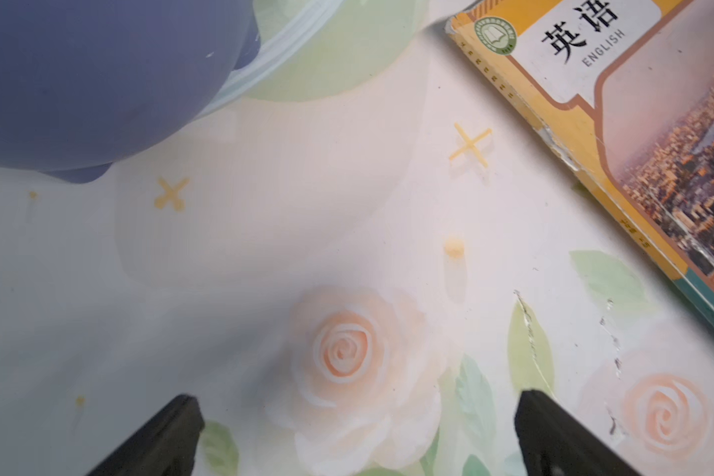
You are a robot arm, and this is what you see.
Prompt: gripper to the book at [666, 122] move?? left right up down fwd back
I need it in centimeters.
Response: Right: 18.6 cm; up: 3.4 cm; forward: 13.9 cm

